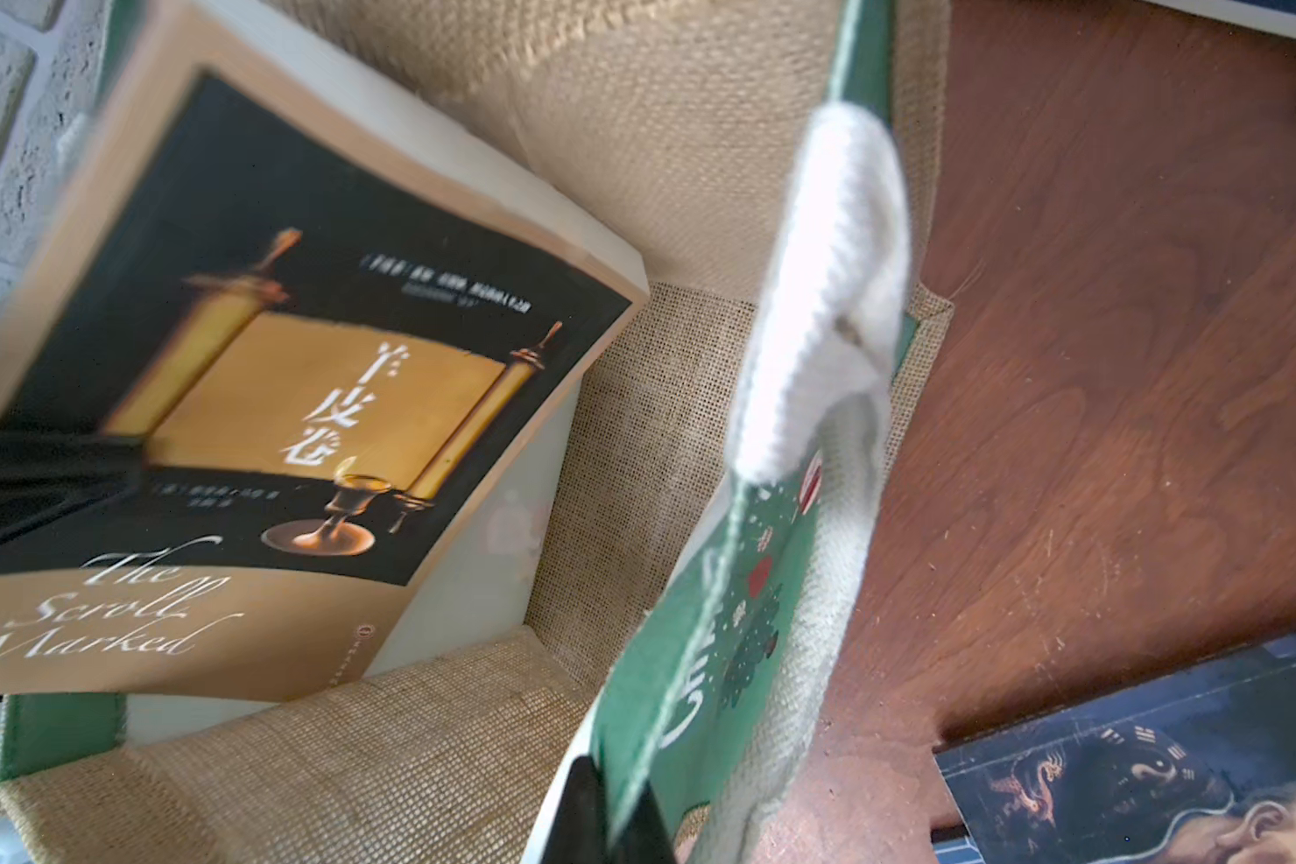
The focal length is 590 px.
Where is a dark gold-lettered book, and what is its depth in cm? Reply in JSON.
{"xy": [315, 298], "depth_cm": 13.0}
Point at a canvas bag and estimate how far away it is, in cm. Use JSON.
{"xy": [303, 845], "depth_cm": 19.5}
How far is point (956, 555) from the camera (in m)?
0.257
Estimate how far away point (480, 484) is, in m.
0.218
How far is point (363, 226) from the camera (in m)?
0.121
